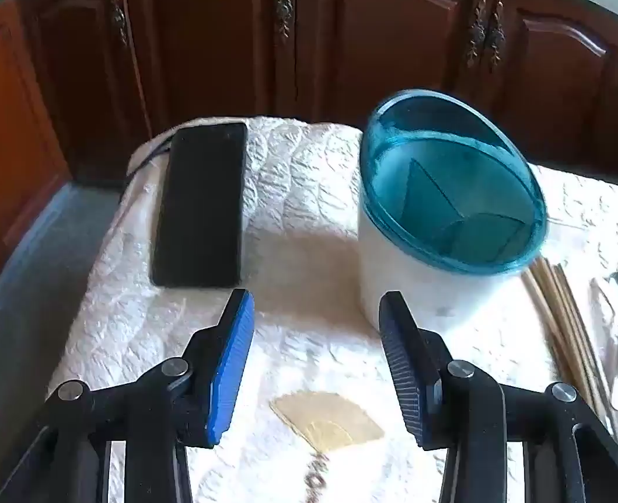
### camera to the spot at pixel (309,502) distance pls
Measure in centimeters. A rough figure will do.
18

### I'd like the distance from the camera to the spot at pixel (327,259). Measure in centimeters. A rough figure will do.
29

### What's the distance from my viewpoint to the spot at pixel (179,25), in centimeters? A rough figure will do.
64

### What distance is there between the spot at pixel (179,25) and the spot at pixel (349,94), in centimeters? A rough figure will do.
42

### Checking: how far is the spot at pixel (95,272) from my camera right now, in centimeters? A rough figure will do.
29

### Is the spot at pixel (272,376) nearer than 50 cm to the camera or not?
Yes.

